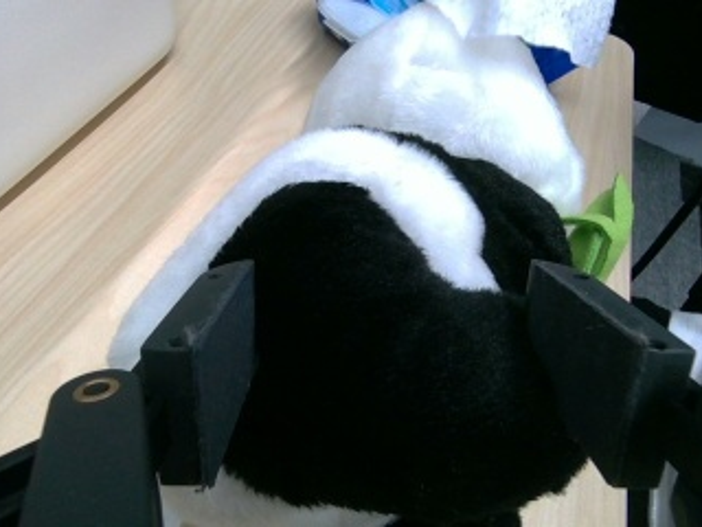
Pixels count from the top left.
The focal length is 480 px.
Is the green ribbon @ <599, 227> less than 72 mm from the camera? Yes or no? No.
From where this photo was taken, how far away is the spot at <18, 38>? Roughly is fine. I'd estimate 226 mm.
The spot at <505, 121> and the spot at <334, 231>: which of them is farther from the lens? I think the spot at <505, 121>.
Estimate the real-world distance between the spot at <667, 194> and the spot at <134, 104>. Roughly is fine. Estimated: 1420 mm.
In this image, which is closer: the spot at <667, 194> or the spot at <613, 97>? I'd say the spot at <613, 97>.
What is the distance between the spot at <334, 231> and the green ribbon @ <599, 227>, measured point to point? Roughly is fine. Roughly 83 mm in a straight line.
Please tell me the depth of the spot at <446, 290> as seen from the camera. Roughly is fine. About 96 mm.
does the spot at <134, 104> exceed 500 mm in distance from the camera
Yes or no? No.
